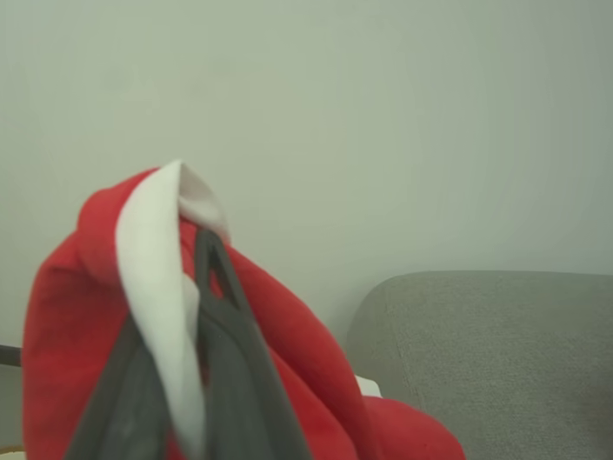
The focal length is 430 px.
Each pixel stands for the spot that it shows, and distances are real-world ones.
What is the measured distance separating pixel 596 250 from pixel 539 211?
98 millimetres

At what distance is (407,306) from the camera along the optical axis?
1.773 ft

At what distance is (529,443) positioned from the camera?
35.0cm

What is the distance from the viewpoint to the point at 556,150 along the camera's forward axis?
0.602 metres

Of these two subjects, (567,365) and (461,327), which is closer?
(567,365)

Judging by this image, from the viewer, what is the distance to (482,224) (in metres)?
0.648

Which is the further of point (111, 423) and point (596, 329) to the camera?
point (596, 329)

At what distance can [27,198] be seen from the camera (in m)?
0.660

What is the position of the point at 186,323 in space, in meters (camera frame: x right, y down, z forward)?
(-0.020, 0.016, 0.071)

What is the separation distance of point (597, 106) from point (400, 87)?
0.747ft

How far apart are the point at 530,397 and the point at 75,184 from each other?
655 millimetres

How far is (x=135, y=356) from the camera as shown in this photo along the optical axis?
0.217ft

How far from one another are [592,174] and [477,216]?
0.452 feet

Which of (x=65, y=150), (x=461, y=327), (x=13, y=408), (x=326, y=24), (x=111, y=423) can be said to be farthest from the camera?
(x=13, y=408)

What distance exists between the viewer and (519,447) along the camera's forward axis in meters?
0.347

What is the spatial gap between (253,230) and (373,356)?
0.869ft

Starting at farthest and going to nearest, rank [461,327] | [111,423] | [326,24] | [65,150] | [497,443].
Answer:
[65,150]
[326,24]
[461,327]
[497,443]
[111,423]

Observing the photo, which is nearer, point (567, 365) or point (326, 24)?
point (567, 365)

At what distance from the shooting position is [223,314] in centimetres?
7.5

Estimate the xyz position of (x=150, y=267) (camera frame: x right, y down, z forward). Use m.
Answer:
(-0.027, 0.007, 0.072)

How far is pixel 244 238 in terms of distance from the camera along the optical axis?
0.672m

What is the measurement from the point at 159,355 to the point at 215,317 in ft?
0.040

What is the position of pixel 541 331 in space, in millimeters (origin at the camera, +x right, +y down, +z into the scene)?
(223, 99, 464)
